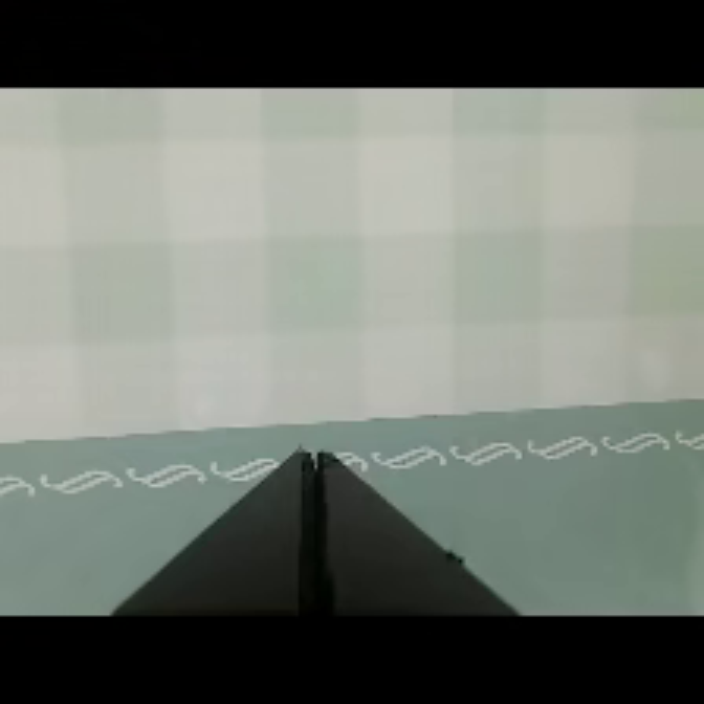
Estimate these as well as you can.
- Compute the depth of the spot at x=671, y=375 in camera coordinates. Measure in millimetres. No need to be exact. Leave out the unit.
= 336
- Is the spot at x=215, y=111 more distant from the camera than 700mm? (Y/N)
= N
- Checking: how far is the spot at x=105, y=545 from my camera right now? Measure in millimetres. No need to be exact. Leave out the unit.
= 321
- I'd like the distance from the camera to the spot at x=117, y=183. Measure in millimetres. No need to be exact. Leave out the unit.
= 300
